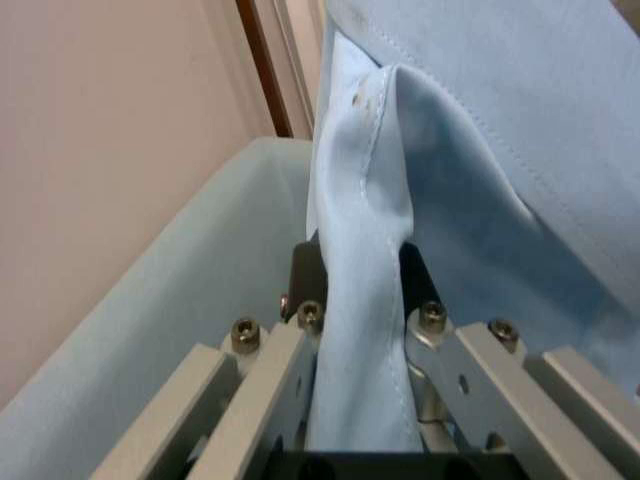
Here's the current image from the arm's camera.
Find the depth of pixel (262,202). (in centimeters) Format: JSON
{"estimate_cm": 73}

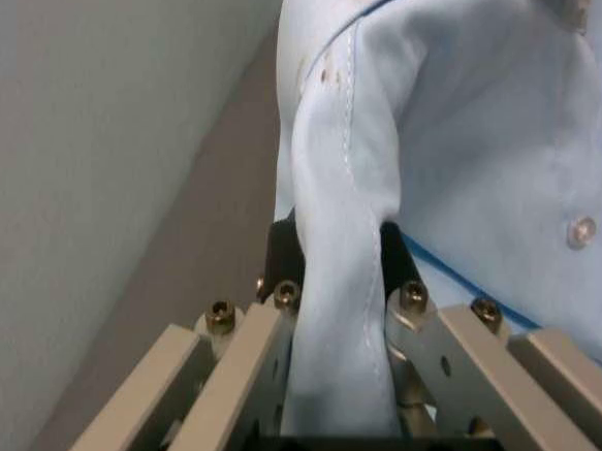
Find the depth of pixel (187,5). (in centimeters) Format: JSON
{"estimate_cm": 55}

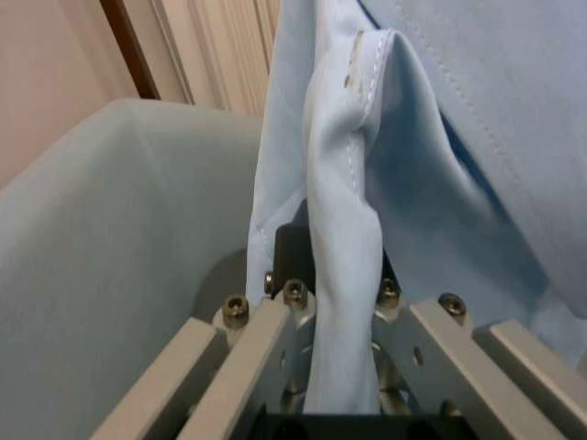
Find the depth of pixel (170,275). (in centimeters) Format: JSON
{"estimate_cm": 68}

